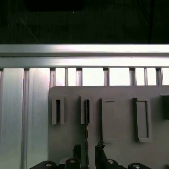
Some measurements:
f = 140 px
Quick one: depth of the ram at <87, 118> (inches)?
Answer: approximately 7 in
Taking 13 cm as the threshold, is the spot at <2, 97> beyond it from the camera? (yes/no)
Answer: yes
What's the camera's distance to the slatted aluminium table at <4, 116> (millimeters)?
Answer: approximately 191 mm
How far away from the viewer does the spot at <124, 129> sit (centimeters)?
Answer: approximately 20 cm
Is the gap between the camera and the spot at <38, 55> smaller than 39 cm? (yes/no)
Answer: yes
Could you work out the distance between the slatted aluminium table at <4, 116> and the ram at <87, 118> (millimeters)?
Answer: approximately 118 mm
